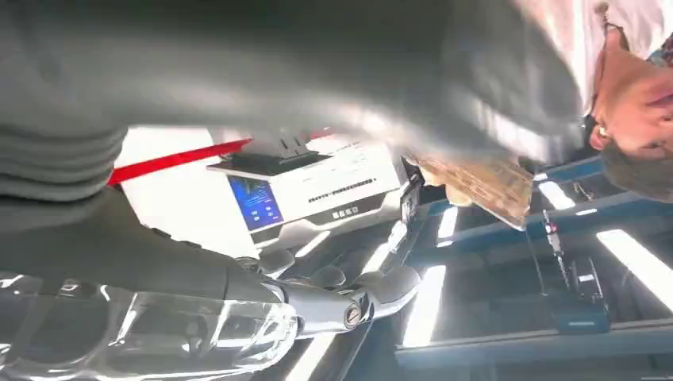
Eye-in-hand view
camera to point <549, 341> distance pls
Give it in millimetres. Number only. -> 1886
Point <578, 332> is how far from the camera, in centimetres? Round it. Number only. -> 181
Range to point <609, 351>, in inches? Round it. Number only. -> 69
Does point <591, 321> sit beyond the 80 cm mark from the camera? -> Yes.
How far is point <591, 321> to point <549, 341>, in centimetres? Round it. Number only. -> 26
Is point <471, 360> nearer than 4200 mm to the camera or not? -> Yes.
